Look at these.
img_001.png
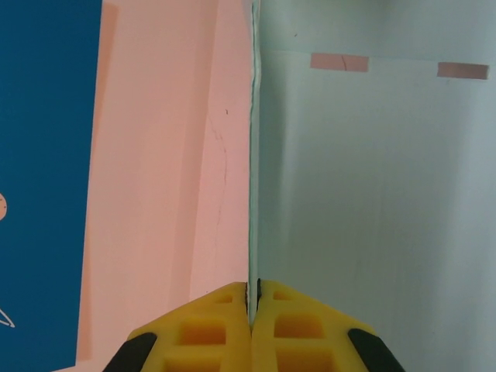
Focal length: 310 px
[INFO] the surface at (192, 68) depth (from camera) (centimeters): 38
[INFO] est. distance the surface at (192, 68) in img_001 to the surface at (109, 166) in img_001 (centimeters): 15
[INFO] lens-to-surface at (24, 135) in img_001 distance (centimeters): 30
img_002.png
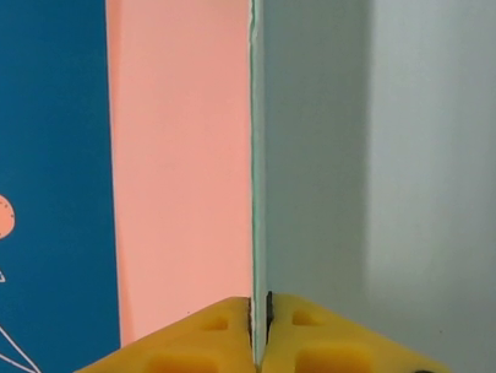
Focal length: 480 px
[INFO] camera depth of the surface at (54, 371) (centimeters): 39
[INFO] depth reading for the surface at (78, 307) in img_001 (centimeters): 35
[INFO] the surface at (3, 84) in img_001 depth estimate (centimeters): 29
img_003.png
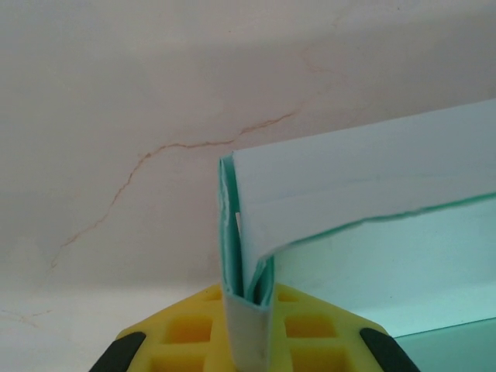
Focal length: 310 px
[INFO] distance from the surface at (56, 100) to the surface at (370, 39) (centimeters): 15
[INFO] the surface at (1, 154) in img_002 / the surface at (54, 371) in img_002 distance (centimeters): 17
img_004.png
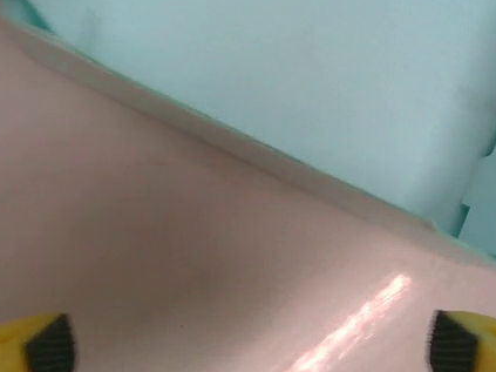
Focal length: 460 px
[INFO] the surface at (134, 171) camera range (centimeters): 13
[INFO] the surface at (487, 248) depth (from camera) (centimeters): 15
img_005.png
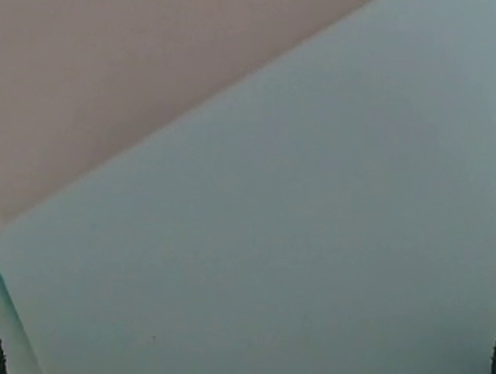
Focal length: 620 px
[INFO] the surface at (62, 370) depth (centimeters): 11
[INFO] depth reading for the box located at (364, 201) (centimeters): 12
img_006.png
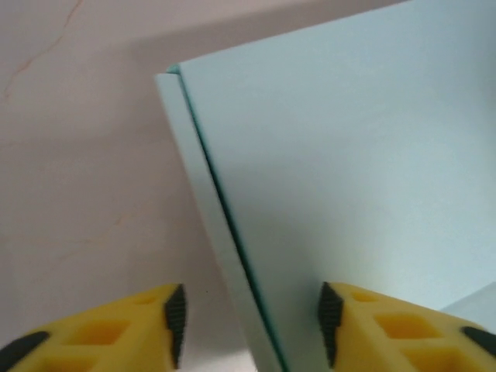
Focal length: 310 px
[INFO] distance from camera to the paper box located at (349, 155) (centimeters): 10
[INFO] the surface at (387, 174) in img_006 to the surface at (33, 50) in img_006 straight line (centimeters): 14
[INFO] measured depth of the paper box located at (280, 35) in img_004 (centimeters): 14
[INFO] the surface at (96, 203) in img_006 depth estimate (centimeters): 12
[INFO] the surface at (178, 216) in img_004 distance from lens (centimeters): 13
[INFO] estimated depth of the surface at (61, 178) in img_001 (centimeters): 32
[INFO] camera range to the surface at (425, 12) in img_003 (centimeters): 14
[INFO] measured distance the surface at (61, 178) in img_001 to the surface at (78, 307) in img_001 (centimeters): 15
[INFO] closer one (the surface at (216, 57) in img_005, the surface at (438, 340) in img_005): surface at (438, 340) in img_005
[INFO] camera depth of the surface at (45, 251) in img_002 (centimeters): 37
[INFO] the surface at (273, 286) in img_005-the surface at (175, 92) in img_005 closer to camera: surface at (273, 286) in img_005
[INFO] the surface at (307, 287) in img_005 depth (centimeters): 11
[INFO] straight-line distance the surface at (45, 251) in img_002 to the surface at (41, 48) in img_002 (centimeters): 15
